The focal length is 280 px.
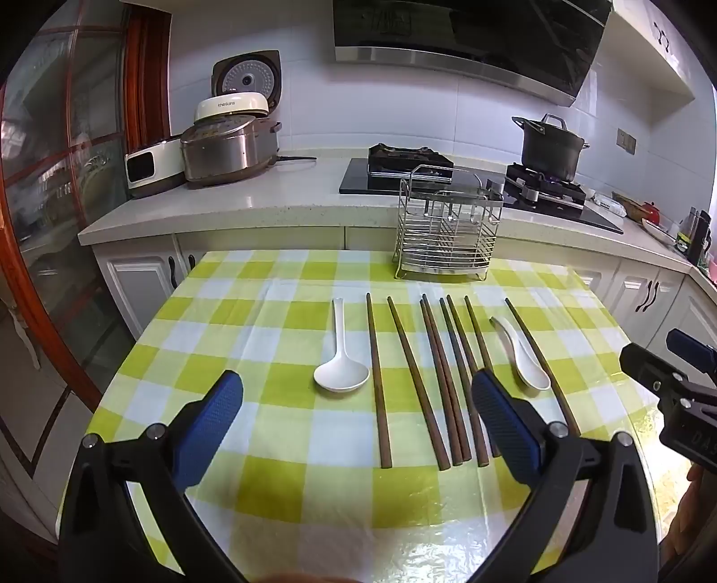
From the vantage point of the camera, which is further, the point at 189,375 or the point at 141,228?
the point at 141,228

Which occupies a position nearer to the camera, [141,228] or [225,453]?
[225,453]

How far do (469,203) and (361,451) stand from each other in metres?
0.335

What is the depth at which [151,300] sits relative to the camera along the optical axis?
626mm

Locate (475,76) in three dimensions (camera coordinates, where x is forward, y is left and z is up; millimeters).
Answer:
(674, -412, 766)

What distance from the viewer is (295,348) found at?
319mm

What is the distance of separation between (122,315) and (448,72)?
1.406 meters

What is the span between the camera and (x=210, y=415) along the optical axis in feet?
0.261

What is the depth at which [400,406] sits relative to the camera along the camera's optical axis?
0.838 feet

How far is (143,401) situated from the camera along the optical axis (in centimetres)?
23.1

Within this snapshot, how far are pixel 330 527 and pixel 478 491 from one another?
127mm

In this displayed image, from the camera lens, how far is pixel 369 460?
0.209m

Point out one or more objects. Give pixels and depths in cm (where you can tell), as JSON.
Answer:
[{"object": "dark pot", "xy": [551, 144], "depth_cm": 54.0}, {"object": "wire utensil rack", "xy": [446, 233]}, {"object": "black hob", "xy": [403, 175]}, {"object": "glass door", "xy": [54, 202]}, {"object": "large white spoon", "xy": [342, 359], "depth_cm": 29.9}, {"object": "rice cooker", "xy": [229, 144], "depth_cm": 57.0}]

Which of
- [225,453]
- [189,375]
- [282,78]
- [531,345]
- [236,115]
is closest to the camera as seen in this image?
[225,453]

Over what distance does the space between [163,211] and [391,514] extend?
0.689m

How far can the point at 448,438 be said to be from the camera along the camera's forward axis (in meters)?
0.224

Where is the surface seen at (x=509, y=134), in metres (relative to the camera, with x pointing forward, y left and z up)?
(0.830, -0.596, 0.631)

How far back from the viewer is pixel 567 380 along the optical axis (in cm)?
26.5
